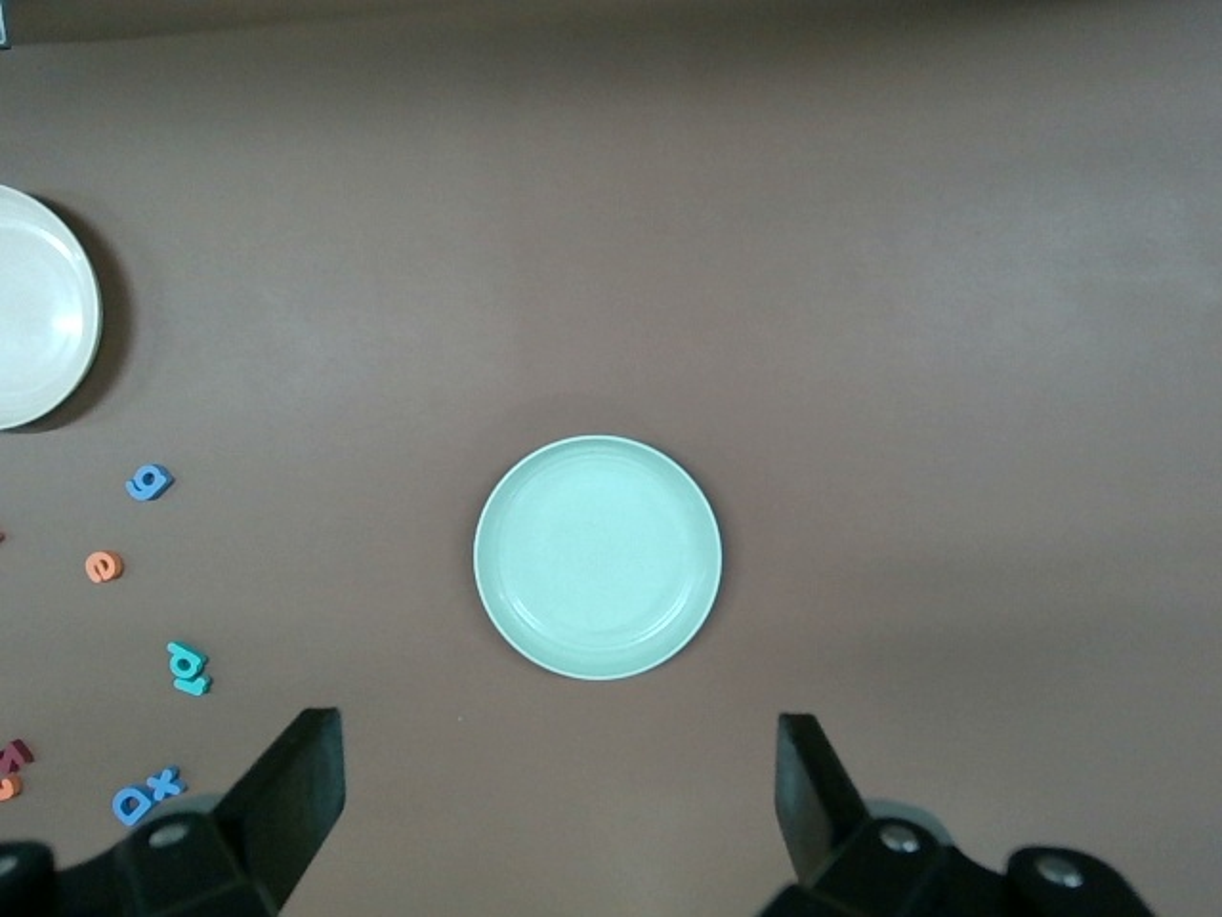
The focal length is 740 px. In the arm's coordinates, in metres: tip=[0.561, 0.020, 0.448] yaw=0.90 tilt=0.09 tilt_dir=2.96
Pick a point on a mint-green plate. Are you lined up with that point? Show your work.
Mint-green plate: pixel (596, 535)
Where the gripper would land: (619, 512)
Gap right in the image ≈ -0.019 m
Gap up in the image ≈ -0.019 m
Image right, in the arm's axes = (cos(yaw), sin(yaw)) = (cos(0.90), sin(0.90)) = (0.622, 0.783)
Image up, in the arm's axes = (-sin(yaw), cos(yaw)) = (-0.783, 0.622)
Move = gap right × image right + gap up × image up = -0.019 × (0.622, 0.783) + (-0.019) × (-0.783, 0.622) = (0.003, -0.027) m
Goal = tip + move = (0.561, 0.020) + (0.003, -0.027) = (0.564, -0.007) m
Distance to move = √(0.003² + (-0.027)²) = 0.027 m
Lined up (within 0.02 m)? 0.027 ≥ 0.02, so no
